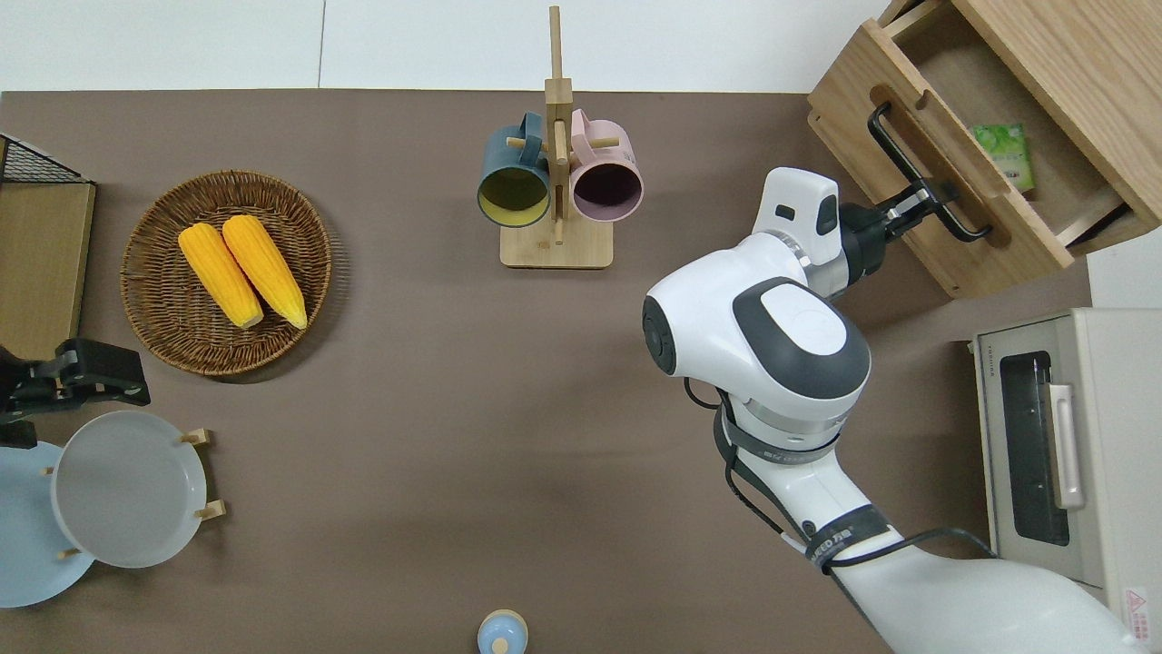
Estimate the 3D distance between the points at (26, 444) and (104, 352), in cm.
13.4
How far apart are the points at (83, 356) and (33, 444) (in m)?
0.146
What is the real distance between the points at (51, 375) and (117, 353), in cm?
4.2
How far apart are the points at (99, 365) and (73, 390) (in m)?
0.043
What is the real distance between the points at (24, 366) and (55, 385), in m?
0.025
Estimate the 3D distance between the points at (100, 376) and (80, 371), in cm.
1.6
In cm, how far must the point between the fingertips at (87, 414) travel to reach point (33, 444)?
4.4
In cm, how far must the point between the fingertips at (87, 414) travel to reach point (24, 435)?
4.4
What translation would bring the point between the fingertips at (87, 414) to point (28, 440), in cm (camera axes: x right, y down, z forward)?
-3.7, 1.9, -1.3
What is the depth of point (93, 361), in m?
0.438
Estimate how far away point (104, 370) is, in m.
0.444
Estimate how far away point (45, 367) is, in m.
0.428
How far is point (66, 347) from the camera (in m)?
0.429
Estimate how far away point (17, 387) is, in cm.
41.7
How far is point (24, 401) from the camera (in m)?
0.431
